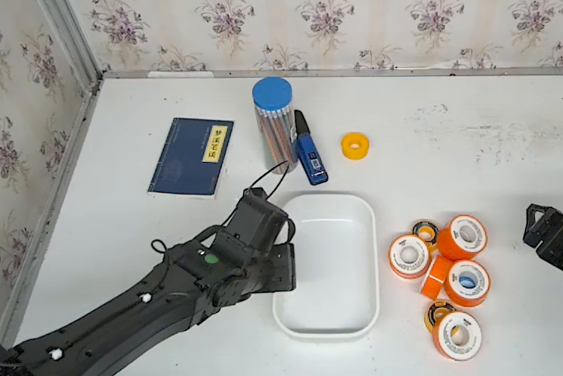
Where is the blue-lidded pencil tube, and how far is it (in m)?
(274, 96), 0.936 m
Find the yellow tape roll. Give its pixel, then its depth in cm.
(354, 146), 110.0 cm
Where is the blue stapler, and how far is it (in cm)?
(312, 164), 103.0 cm
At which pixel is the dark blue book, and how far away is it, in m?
(195, 150), 1.087 m
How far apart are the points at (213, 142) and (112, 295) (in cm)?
58.3
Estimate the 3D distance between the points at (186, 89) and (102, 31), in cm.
21.4
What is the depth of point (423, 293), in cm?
88.8
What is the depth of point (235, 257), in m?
0.652
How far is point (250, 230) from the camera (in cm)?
65.8
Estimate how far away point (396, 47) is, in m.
1.239
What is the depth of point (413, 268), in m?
0.908
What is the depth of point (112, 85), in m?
1.248
